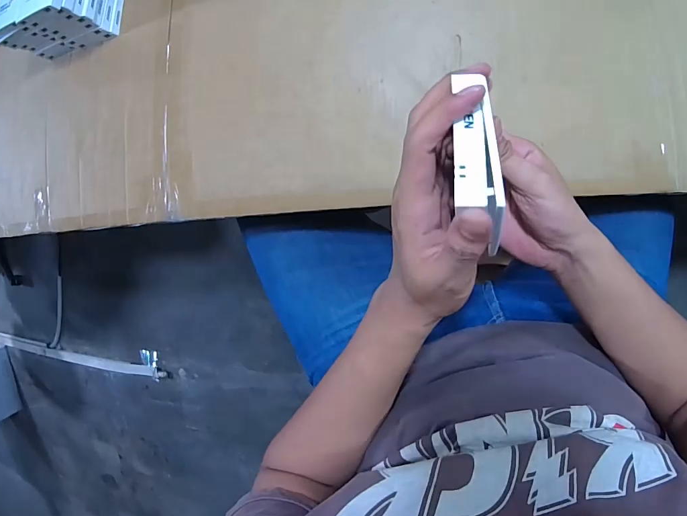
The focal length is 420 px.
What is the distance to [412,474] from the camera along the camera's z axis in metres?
0.272

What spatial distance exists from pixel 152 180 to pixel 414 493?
461mm

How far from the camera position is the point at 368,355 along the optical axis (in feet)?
1.057

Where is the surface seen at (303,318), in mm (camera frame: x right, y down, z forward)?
(-49, 74, 499)

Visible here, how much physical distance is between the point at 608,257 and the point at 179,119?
0.494 meters

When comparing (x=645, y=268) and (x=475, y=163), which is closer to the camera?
(x=475, y=163)

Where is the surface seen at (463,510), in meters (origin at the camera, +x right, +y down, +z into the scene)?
(0.076, 0.172, 0.233)

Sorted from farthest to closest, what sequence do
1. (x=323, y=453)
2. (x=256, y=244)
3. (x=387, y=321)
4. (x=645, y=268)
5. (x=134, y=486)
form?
(x=134, y=486)
(x=256, y=244)
(x=645, y=268)
(x=323, y=453)
(x=387, y=321)

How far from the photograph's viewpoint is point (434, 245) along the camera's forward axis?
0.244m

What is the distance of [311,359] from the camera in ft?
1.634

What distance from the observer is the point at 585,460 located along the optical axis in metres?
0.229

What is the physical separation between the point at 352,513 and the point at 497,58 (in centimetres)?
43.9

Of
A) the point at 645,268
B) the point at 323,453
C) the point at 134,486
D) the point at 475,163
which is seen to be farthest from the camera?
the point at 134,486

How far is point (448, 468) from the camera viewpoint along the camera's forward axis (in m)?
0.266

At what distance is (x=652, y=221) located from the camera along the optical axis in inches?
16.71

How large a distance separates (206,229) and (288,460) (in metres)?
1.097

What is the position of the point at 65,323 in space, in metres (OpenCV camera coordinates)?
(-1.297, 0.323, 1.591)

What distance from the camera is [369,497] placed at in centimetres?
26.2

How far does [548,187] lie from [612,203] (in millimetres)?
232

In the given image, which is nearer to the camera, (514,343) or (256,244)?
(514,343)

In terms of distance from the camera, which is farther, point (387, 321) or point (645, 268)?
point (645, 268)

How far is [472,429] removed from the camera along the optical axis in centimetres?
29.8

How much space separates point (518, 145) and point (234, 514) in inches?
15.67
